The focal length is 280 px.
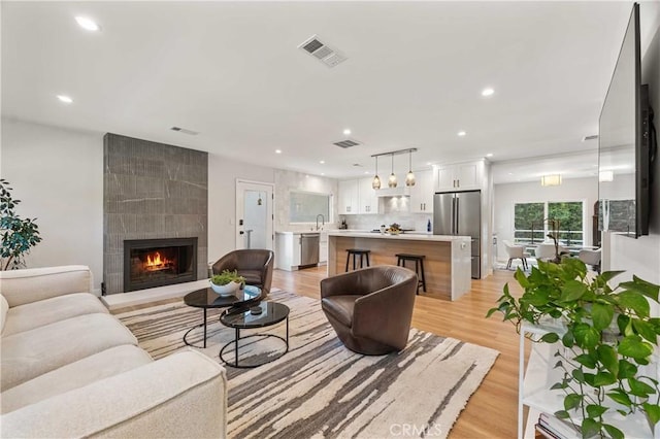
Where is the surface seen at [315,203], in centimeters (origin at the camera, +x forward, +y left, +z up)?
(822, 43, 46)

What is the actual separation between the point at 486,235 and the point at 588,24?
4.75 metres

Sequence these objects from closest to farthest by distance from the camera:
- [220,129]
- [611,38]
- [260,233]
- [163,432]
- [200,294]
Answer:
1. [163,432]
2. [611,38]
3. [200,294]
4. [220,129]
5. [260,233]

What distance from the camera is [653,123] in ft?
4.07

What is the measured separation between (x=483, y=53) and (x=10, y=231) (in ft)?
17.9

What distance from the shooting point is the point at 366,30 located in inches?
75.2

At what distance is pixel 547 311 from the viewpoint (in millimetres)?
1089

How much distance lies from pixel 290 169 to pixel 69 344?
19.3 ft

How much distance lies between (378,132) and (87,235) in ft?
15.1

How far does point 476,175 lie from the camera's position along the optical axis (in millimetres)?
5766

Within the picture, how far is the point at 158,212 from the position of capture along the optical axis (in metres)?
4.79

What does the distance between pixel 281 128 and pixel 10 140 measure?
3.49 metres

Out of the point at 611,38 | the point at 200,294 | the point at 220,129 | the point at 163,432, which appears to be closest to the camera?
the point at 163,432

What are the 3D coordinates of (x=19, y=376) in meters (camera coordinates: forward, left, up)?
(1.33, 1.45, -0.73)

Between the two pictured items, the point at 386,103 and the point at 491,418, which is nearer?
the point at 491,418

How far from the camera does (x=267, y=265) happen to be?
4031 mm

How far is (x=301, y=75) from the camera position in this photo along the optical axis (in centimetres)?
250

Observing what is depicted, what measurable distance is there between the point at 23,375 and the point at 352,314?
1.97 meters

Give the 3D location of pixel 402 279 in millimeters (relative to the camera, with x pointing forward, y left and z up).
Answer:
(2643, -677, -562)

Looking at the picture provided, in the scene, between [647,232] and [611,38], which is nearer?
[647,232]

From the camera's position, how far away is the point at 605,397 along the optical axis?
1271mm

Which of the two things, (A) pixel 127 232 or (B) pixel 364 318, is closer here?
(B) pixel 364 318

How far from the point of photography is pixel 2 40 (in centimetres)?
207
